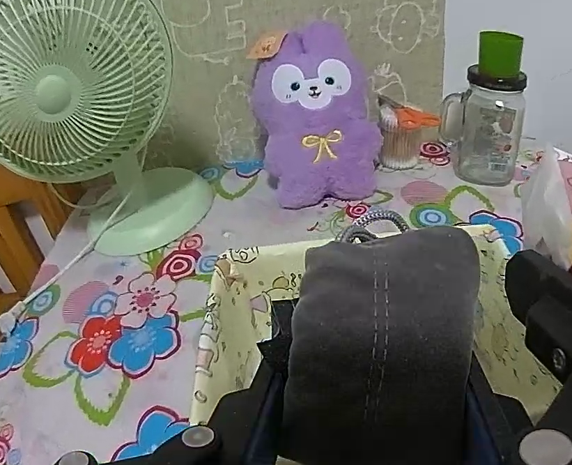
Operator: Between point [508, 146] and point [280, 344], which is at greater depth? Tell me briefly.
Robot: Farther: point [508, 146]
Operator: Depth of point [414, 71] from the viewer (meters)? Roughly is fine. Tell me briefly.
Robot: It's about 0.54 metres away.
Operator: Can you tell how far point [37, 348] is from the camera (meters)? Roughly is fine. Tell me briefly.
Robot: Looks like 0.38 metres.
Operator: Please determine how far apart point [506, 201] and point [145, 391] are. Measure in meters. Roughly is fine. Tell me briefly.
Robot: My estimate is 0.43 metres.
Operator: how far apart point [414, 71] and point [37, 348]
Measure in meters. Roughly is fine. Tell me briefly.
Robot: Around 0.57 metres, point to point.
Operator: I'm wondering how far point [143, 369] is from point [280, 344]. Measure in meters. Roughly is fine. Tell me briefly.
Robot: It's about 0.29 metres.
Operator: Between point [506, 201] and point [145, 391], what's closest to the camera? Tell me briefly.
Robot: It looks like point [145, 391] is nearer.
Operator: What's the camera depth reading for point [143, 369] (meters)? Roughly is fine. Tell me briefly.
Robot: Point [143, 369] sits about 0.34 metres away.
